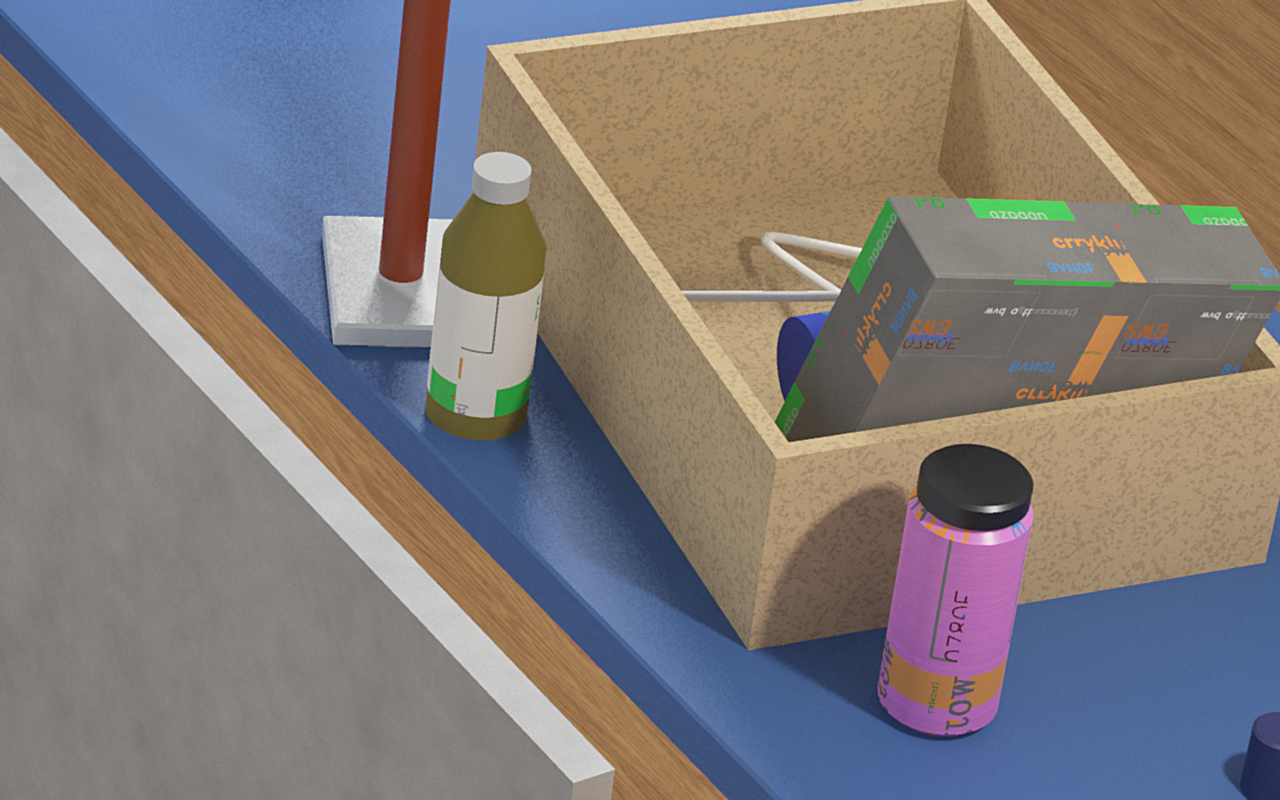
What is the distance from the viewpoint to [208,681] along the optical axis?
2.389 m

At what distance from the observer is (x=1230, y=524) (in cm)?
276.3

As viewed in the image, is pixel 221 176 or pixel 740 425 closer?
pixel 740 425

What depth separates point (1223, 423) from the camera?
2718mm

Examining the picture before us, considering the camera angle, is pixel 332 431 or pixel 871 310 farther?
pixel 332 431

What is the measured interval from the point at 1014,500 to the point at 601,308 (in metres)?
0.328

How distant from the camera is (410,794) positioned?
224.8 centimetres

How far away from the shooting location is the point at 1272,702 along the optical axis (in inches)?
105.89

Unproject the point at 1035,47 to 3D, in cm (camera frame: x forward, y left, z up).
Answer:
(504.1, -37.8, 33.7)

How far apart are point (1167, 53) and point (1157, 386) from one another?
7.853 feet

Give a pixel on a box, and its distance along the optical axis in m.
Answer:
(1028,309), 2.630 m

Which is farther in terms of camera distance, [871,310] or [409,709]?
[871,310]

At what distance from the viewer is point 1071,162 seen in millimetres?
2909

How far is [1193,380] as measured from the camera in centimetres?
270.8

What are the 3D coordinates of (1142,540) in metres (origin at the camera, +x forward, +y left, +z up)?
(2.744, -0.261, -0.073)

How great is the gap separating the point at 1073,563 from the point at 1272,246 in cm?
210.1

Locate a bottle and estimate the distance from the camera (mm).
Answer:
(487,306), 2756 mm

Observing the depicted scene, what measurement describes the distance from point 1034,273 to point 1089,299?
39 mm

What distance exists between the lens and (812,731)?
262.9 centimetres
